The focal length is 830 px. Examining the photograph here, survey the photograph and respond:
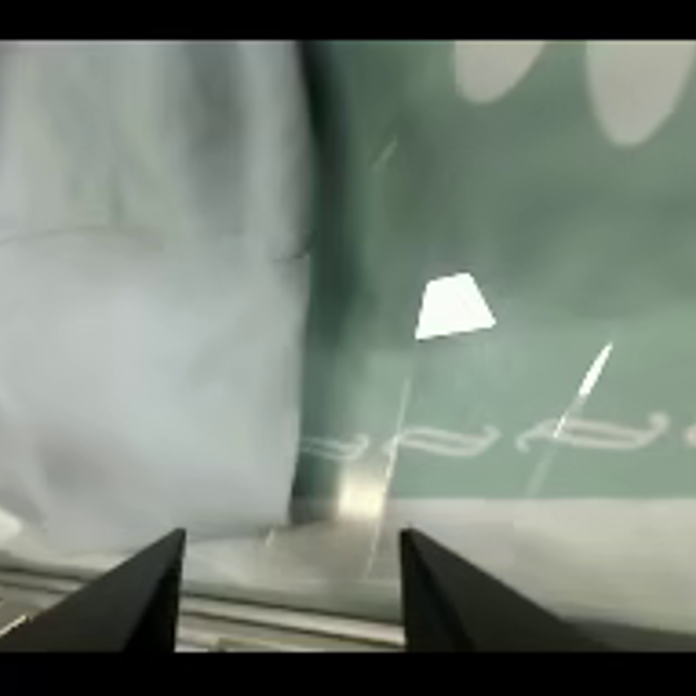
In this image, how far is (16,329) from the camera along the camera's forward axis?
257 millimetres

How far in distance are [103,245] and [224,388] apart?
53 mm

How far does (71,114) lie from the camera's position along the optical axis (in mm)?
177

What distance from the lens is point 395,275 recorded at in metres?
0.182

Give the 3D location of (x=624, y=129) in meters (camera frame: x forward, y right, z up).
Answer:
(0.138, 0.043, 0.034)

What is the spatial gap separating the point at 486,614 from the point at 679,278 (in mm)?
69

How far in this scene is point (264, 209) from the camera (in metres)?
0.175

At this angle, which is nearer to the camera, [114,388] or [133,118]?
[133,118]

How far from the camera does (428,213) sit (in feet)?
0.546

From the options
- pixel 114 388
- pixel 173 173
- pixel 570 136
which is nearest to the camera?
pixel 570 136

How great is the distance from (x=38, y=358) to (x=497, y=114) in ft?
0.588

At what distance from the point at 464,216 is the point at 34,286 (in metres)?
0.132

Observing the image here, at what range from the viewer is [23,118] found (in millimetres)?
184

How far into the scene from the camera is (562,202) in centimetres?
15.3

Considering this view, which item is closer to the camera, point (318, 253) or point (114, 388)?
point (318, 253)

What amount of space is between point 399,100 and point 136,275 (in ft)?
0.300

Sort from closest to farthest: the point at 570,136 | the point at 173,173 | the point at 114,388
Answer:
the point at 570,136 < the point at 173,173 < the point at 114,388

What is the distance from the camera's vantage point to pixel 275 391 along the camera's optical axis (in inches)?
8.89

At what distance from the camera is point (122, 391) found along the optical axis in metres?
0.259

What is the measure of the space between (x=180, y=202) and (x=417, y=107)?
6.1cm

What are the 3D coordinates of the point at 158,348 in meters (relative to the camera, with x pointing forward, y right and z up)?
(0.232, -0.053, 0.000)

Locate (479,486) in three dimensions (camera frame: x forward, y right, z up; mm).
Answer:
(227, 35, -38)

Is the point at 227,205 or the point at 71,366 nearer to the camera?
the point at 227,205
